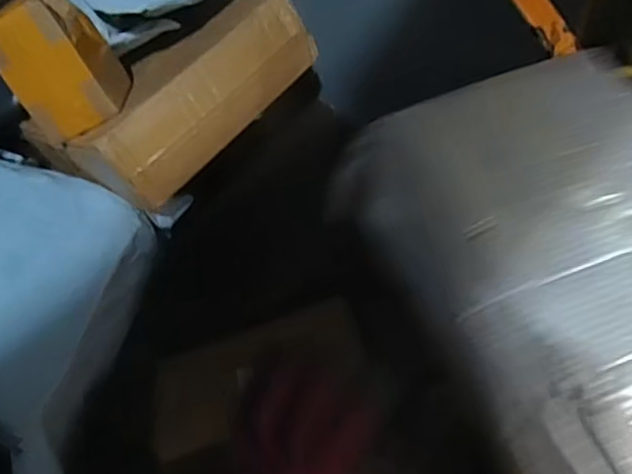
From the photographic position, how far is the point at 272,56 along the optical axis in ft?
2.041

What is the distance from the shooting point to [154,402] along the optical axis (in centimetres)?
59.1

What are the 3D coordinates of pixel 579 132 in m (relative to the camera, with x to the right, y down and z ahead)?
(0.181, -0.075, 0.443)

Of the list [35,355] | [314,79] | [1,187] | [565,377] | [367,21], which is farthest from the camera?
[314,79]

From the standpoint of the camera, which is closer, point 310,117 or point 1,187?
point 1,187

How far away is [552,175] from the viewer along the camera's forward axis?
0.418 metres

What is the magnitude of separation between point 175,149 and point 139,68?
14.8 cm

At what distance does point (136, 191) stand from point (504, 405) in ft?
1.177

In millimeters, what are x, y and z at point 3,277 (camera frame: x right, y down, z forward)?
(-304, 40, 570)

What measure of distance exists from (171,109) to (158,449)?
30.8 centimetres

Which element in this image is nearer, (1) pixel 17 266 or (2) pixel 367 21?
(1) pixel 17 266

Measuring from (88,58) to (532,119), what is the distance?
1.252 feet

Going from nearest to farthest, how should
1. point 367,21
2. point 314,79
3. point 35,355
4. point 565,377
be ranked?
point 565,377 → point 35,355 → point 367,21 → point 314,79

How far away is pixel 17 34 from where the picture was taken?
1.632ft

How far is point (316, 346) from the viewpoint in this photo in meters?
0.432

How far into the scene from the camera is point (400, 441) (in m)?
1.231

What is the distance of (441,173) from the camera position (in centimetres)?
41.3

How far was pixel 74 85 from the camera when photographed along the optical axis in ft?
1.755

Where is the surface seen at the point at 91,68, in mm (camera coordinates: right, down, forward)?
(-208, -155, 530)

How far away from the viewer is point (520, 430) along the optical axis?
34.5 centimetres

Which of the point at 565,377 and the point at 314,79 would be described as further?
the point at 314,79

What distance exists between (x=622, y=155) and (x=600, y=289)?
11.0 centimetres

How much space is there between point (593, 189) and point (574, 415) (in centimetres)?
15.1
